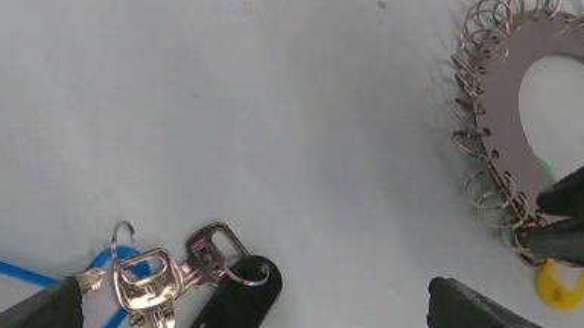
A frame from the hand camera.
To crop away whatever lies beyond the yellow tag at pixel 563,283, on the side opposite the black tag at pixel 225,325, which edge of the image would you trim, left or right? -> Right.
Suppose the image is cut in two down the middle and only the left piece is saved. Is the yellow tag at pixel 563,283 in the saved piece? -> No.
